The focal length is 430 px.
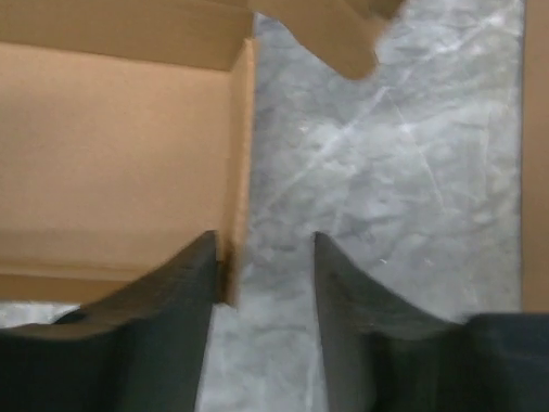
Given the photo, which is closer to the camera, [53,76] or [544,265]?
[53,76]

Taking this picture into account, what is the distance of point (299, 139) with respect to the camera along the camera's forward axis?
0.20m

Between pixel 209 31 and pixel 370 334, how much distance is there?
130 millimetres

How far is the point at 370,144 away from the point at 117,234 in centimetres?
12.2

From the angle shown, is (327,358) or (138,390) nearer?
(138,390)

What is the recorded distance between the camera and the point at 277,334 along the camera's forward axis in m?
0.20

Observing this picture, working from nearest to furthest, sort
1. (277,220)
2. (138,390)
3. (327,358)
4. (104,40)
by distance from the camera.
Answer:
(138,390) < (327,358) < (104,40) < (277,220)

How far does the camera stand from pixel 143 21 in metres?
0.15

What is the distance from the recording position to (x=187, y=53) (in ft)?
0.57

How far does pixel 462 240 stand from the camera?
21.2 centimetres

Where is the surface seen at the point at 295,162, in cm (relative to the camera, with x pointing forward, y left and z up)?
(19.7, -1.0, 2.0)

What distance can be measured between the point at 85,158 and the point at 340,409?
0.14m

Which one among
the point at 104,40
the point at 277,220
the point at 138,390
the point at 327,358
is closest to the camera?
the point at 138,390

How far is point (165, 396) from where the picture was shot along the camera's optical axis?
3.46 inches

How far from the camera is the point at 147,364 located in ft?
0.25

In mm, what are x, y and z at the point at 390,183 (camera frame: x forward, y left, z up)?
(205, -56, 11)

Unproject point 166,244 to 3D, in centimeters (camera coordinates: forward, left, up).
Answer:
(18.7, 4.7, -1.7)

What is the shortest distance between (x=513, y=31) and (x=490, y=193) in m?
0.09

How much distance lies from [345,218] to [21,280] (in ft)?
0.46

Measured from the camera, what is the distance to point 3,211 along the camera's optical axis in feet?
0.58

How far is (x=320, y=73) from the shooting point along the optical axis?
199 mm

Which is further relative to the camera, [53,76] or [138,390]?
[53,76]

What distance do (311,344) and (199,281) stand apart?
100 mm
